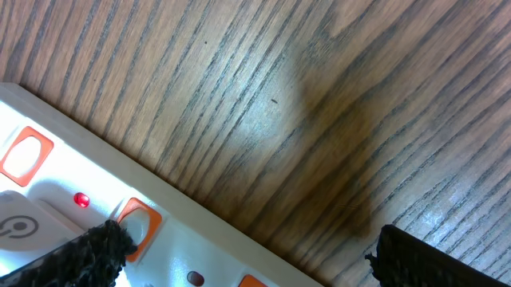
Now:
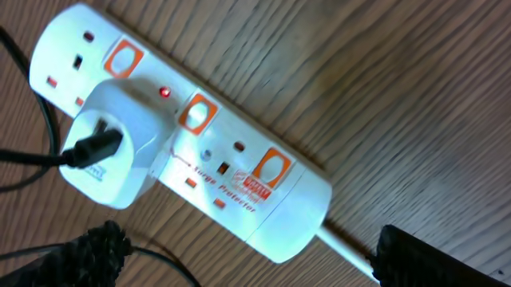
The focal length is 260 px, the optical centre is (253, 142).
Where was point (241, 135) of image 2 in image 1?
[198, 260]
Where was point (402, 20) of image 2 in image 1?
[434, 66]
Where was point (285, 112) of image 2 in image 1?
[268, 209]
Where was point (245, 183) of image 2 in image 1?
out of view
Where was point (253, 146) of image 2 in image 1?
[217, 275]
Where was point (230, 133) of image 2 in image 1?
[181, 259]
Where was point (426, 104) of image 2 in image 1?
[492, 192]
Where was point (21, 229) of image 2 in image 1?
out of view
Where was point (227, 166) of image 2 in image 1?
out of view
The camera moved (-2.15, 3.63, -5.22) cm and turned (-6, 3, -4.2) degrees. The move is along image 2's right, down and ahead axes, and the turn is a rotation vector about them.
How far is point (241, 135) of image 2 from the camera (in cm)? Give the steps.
Match in image 1: (198, 260)
Lens distortion: small
Without the rotation = (198, 260) rotated by (6, -3, 4.2) degrees = (179, 225)
Parallax in y = 225 - 135 = 90 px
Pixels from centre = 225 - 142 = 83 px
Depth = (focal length * move down - pixels from centre * move ahead) / parallax = (260 * 3.63 - 83 * (-5.22)) / 90 = (943.8 - (-433.26)) / 90 = 1377.06 / 90 = 15.3 cm
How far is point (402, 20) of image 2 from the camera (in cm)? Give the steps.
Match in image 1: (434, 66)
Lens distortion: small
Without the rotation = (434, 66) rotated by (6, -3, 4.2) degrees = (426, 52)
Parallax in y = 52 - 20 = 32 px
Pixels from centre = 52 - 142 = -90 px
Depth = (focal length * move down - pixels from centre * move ahead) / parallax = (260 * 3.63 - (-90) * (-5.22)) / 32 = (943.8 - 469.8) / 32 = 474 / 32 = 14.8 cm
